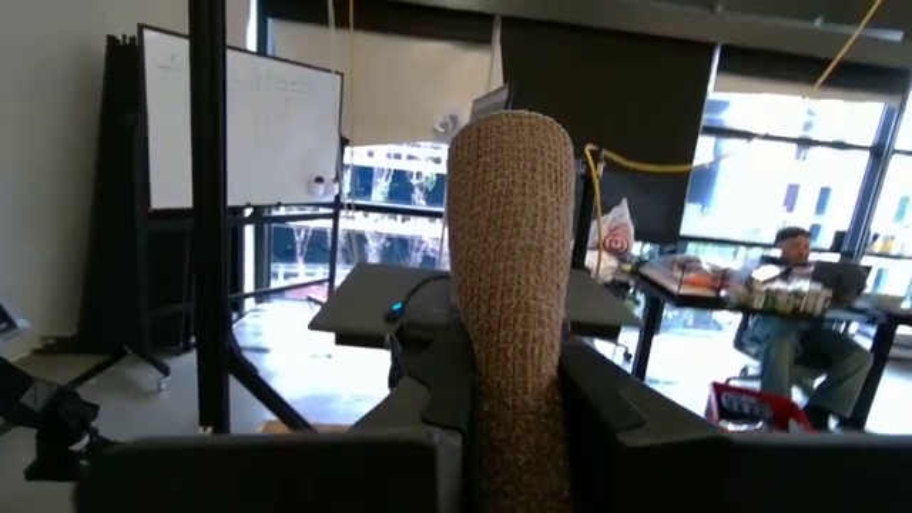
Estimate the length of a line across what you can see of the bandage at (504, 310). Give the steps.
Real size ≈ 2.0 cm
Edges: (460, 310), (564, 311)
Size in the image = sqrt((564 - 460)^2 + (311 - 310)^2) = 104 px
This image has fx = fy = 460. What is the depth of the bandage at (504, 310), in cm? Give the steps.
Depth = focal length * real size / size in the image = 460 * 2.0 / 104 = 8.8 cm
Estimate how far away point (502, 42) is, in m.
3.243
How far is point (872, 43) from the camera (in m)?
3.264
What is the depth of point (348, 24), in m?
3.160
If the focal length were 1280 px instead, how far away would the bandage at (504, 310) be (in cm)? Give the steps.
Depth = focal length * real size / size in the image = 1280 * 2.0 / 104 = 24.6 cm
